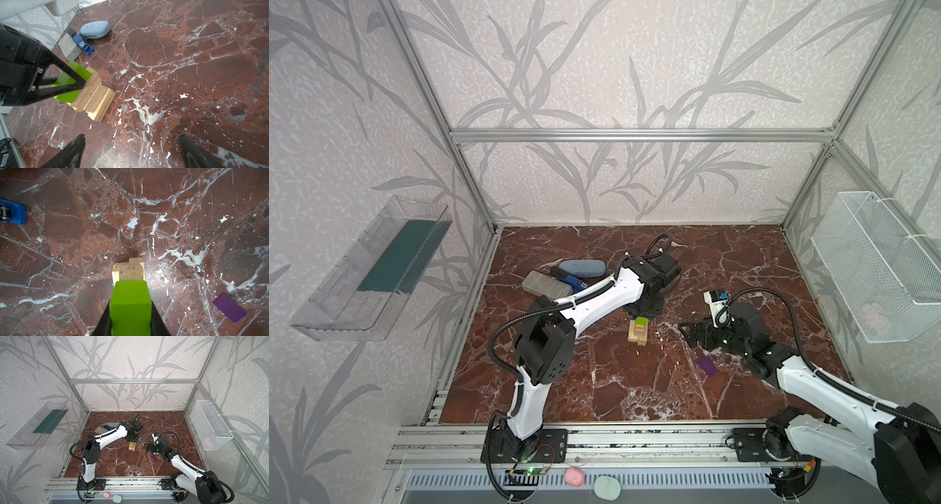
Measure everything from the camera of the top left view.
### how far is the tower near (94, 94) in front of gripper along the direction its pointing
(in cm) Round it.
The tower near (94, 94) is 11 centimetres ahead.

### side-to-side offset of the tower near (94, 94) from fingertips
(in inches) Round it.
That's 3 inches left.

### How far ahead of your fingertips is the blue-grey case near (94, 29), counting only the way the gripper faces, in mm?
Approx. 342 millimetres.

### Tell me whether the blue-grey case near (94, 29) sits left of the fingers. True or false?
True.

